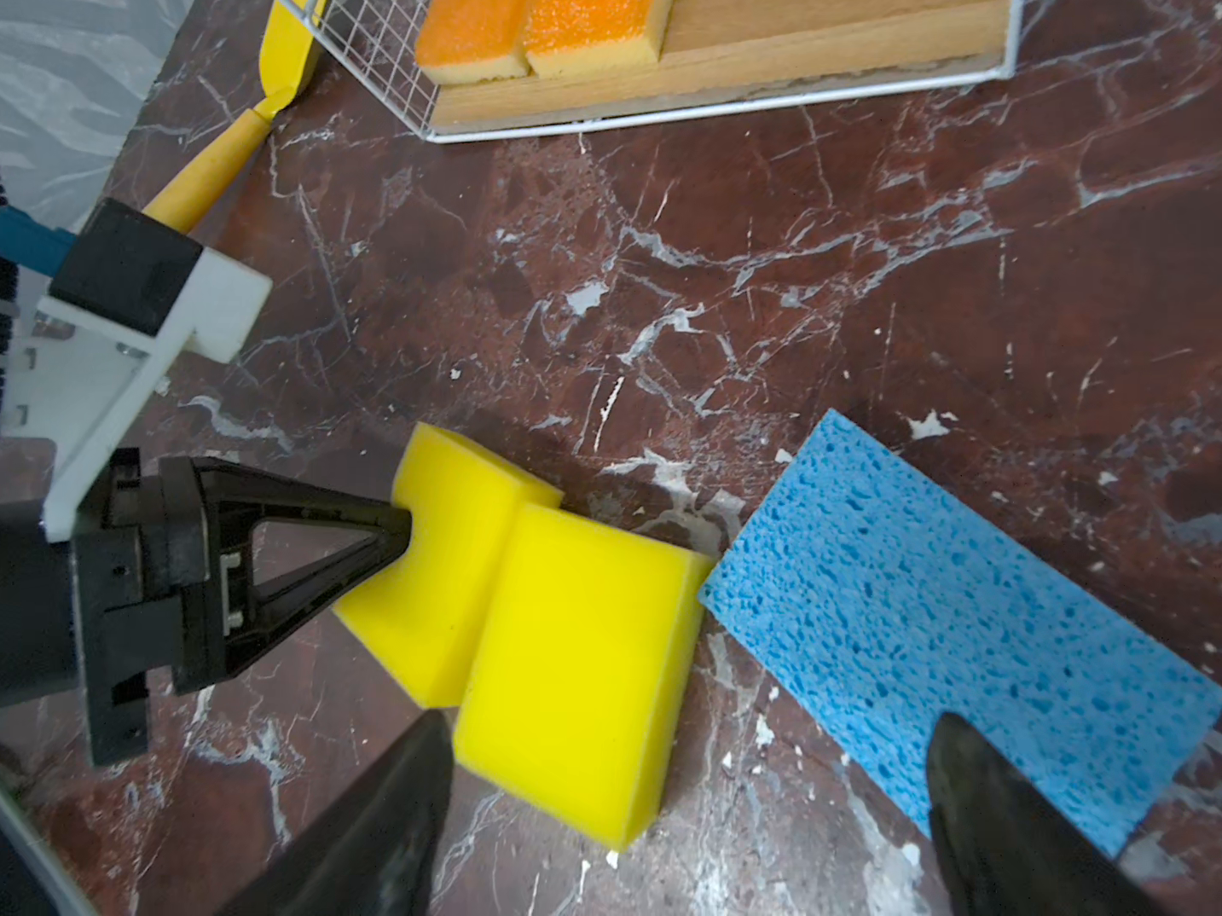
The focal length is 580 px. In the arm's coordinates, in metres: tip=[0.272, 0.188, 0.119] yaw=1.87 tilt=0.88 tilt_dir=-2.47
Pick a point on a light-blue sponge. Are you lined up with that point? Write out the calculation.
Light-blue sponge: pixel (900, 611)
Spot straight below the gripper: (803, 680)
Gap right in the image ≈ 0.031 m
Gap up in the image ≈ 0.019 m
Image right, in the arm's axes = (cos(yaw), sin(yaw)) = (cos(1.87), sin(1.87)) = (-0.295, 0.956)
Image up, in the arm's axes = (-sin(yaw), cos(yaw)) = (-0.956, -0.295)
Move = gap right * image right + gap up * image up = 0.031 * (-0.295, 0.956) + 0.019 * (-0.956, -0.295) = (-0.027, 0.024) m
Goal = tip + move = (0.272, 0.188) + (-0.027, 0.024) = (0.245, 0.212) m
Distance to move = sqrt((-0.027)^2 + 0.024^2) = 0.036 m
Lined up (within 0.02 m)? 0.036 >= 0.02, so no
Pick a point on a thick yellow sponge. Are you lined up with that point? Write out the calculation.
Thick yellow sponge: pixel (416, 611)
Spot straight below the gripper: (803, 680)
Gap right in the image ≈ -0.149 m
Gap up in the image ≈ 0.021 m
Image right, in the arm's axes = (cos(yaw), sin(yaw)) = (cos(1.87), sin(1.87)) = (-0.295, 0.956)
Image up, in the arm's axes = (-sin(yaw), cos(yaw)) = (-0.956, -0.295)
Move = gap right * image right + gap up * image up = -0.149 * (-0.295, 0.956) + 0.021 * (-0.956, -0.295) = (0.024, -0.149) m
Goal = tip + move = (0.272, 0.188) + (0.024, -0.149) = (0.296, 0.039) m
Distance to move = sqrt(0.024^2 + (-0.149)^2) = 0.151 m
Lined up (within 0.02 m)? 0.151 >= 0.02, so no
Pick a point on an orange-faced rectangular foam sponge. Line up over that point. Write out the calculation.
Orange-faced rectangular foam sponge: pixel (598, 18)
Spot straight below the gripper: (803, 680)
Gap right in the image ≈ -0.071 m
Gap up in the image ≈ 0.269 m
Image right, in the arm's axes = (cos(yaw), sin(yaw)) = (cos(1.87), sin(1.87)) = (-0.295, 0.956)
Image up, in the arm's axes = (-sin(yaw), cos(yaw)) = (-0.956, -0.295)
Move = gap right * image right + gap up * image up = -0.071 * (-0.295, 0.956) + 0.269 * (-0.956, -0.295) = (-0.236, -0.147) m
Goal = tip + move = (0.272, 0.188) + (-0.236, -0.147) = (0.036, 0.041) m
Distance to move = sqrt((-0.236)^2 + (-0.147)^2) = 0.278 m
Lined up before the move (within 0.02 m)? 0.278 >= 0.02, so no
